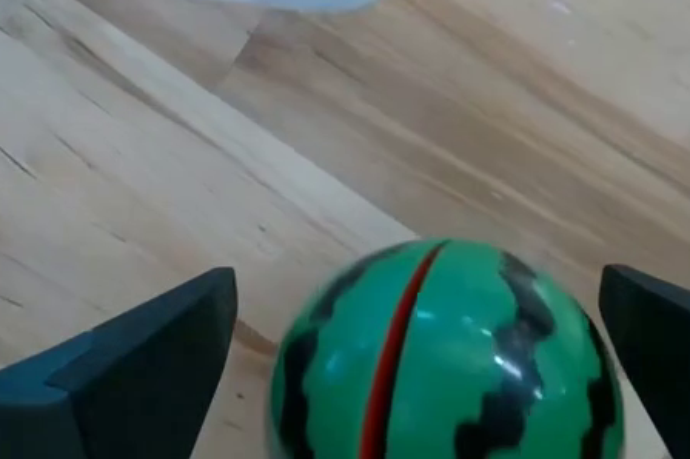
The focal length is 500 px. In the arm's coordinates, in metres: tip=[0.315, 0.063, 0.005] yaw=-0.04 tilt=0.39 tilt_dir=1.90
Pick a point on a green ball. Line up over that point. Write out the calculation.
Green ball: at (445, 379)
Going straight down, the gripper lands at: (422, 287)
Error right in the picture ~ 0.005 m
Error up in the picture ~ -0.006 m
Picture right, in the arm's axes = (cos(yaw), sin(yaw)) = (cos(-0.04), sin(-0.04)) = (0.999, -0.040)
Picture up, in the arm's axes = (-sin(yaw), cos(yaw)) = (0.040, 0.999)
Move = error right * picture right + error up * picture up = 0.005 * (0.999, -0.040) + (-0.006) * (0.040, 0.999) = (0.005, -0.006) m
Target = tip + move = (0.315, 0.063) + (0.005, -0.006) = (0.320, 0.057) m
Distance to move = sqrt(0.005**2 + (-0.006)**2) = 0.008 m
Lined up before moving (within 0.02 m)? 0.008 < 0.02, so yes
